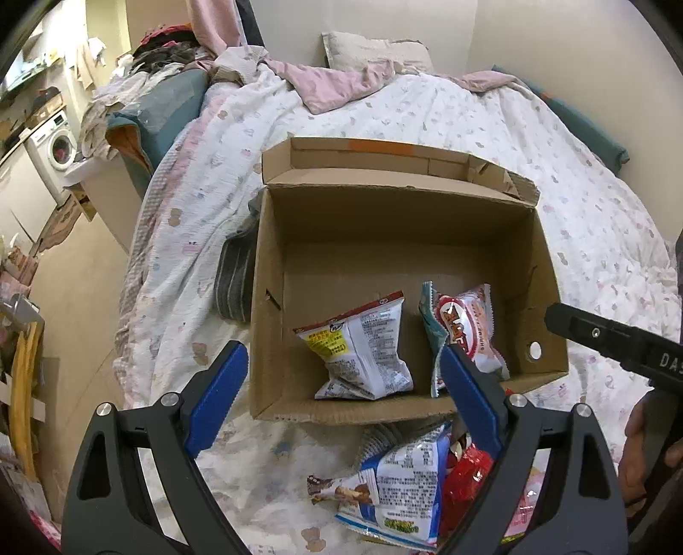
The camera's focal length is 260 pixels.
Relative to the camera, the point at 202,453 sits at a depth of 189 mm.
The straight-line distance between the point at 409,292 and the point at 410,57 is 1464 mm.
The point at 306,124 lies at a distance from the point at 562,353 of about 643 mm.
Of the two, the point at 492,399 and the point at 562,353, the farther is the point at 562,353.
